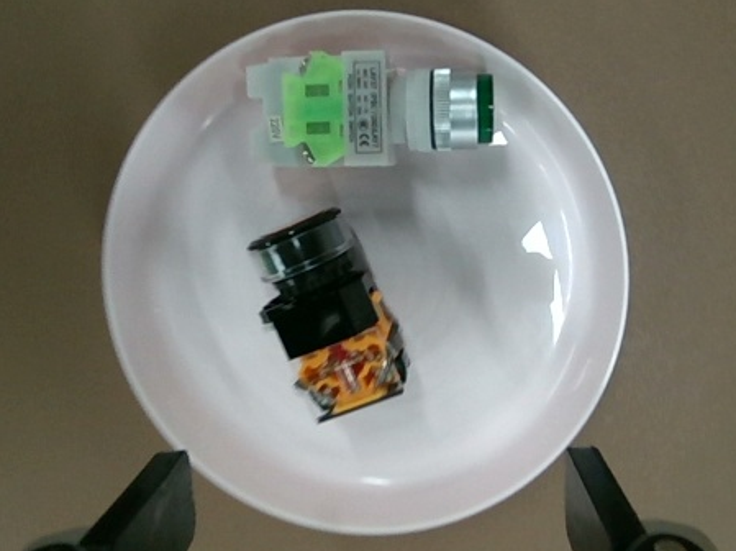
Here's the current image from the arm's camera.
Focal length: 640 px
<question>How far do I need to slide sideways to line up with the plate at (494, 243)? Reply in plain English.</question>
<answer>Measured sideways from the fingers, the position of the plate is 3.8 cm to the right.</answer>
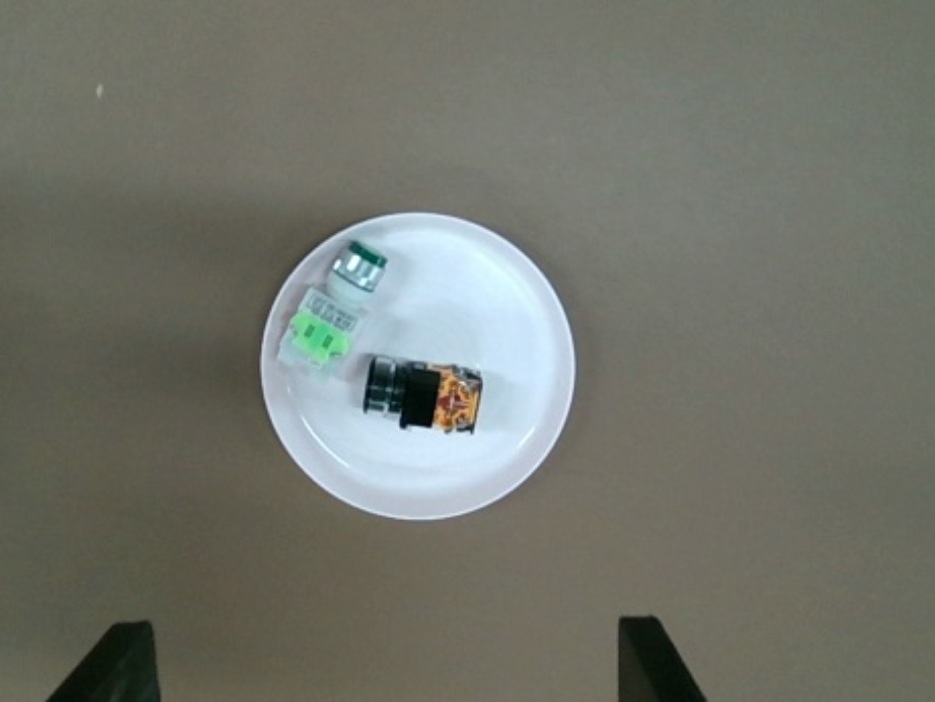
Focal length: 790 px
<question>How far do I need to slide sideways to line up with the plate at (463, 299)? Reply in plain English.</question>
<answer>Measured sideways from the fingers, the position of the plate is 2.8 cm to the right.</answer>
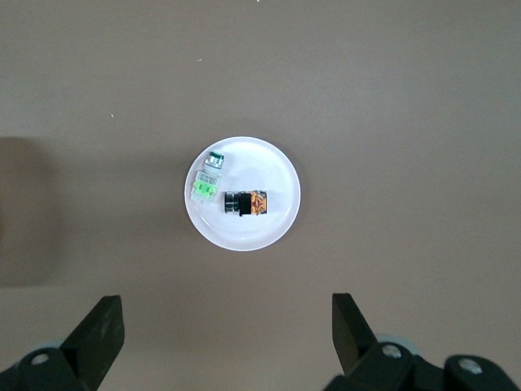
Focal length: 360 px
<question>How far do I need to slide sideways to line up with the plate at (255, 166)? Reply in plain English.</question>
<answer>Measured sideways from the fingers, the position of the plate at (255, 166) is 2.2 cm to the right.</answer>
